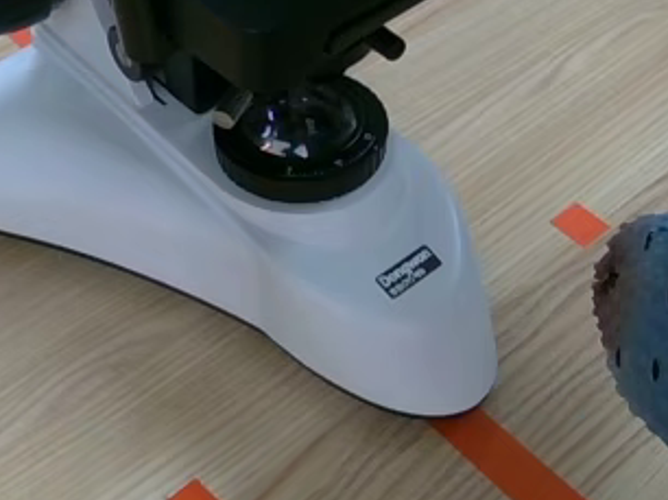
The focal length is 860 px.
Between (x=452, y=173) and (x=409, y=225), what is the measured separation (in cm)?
11.5

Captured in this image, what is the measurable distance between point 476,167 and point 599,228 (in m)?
0.063

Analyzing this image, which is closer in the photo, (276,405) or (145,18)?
(145,18)

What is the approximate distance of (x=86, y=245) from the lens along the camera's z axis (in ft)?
1.169

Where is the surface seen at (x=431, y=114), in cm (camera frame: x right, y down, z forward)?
(4.8, -7.0, 45.4)

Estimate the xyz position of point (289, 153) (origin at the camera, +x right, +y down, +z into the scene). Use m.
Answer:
(-0.016, -0.034, 0.305)

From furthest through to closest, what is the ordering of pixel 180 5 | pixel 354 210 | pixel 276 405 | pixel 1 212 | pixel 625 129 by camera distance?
pixel 625 129, pixel 1 212, pixel 276 405, pixel 354 210, pixel 180 5

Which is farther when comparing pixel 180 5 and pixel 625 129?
pixel 625 129

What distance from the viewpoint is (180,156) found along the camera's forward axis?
32.1cm

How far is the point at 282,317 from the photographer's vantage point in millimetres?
314

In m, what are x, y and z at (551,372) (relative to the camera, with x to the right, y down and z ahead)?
(0.084, 0.048, 0.352)

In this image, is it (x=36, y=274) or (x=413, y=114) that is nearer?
(x=36, y=274)

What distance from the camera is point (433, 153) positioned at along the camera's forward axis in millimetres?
433

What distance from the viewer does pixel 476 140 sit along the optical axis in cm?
44.0

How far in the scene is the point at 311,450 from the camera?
12.82 inches

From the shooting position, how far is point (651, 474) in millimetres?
324

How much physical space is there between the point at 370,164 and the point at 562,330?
0.115 metres

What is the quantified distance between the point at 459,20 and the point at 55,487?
1.126ft

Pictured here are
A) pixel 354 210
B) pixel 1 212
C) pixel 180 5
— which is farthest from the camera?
pixel 1 212

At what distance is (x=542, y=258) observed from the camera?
1.282 ft

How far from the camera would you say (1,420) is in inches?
12.98

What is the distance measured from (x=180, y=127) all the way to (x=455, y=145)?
0.535 feet

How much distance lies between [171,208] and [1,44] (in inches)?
9.69
